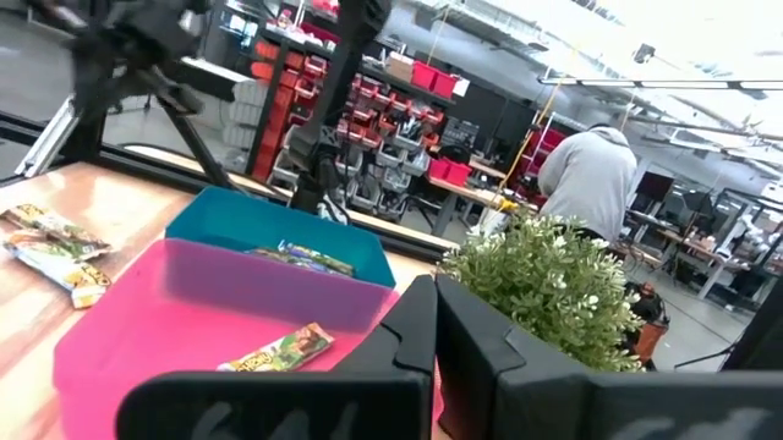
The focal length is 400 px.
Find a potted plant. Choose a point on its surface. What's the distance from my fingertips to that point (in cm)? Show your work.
Where the fingertips would meet: at (432, 290), depth ≈ 10.9 cm
Potted plant: at (545, 274), depth ≈ 29.9 cm
Forward = object depth - fingertip depth = 29.9 - 10.9 = 19.0 cm
Right of the fingertips ≈ 10.3 cm
Down from the fingertips ≈ 2.0 cm
Distance = sqrt(forward^2 + right^2 + down^2) = sqrt(19.0^2 + 10.3^2 + 2.0^2) = 21.7 cm
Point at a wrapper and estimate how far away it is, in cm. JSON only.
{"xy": [86, 246], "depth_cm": 42.4}
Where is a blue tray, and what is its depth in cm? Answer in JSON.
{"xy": [229, 220], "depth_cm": 56.1}
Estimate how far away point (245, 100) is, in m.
2.719
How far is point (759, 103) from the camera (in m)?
4.029
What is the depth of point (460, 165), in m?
2.483
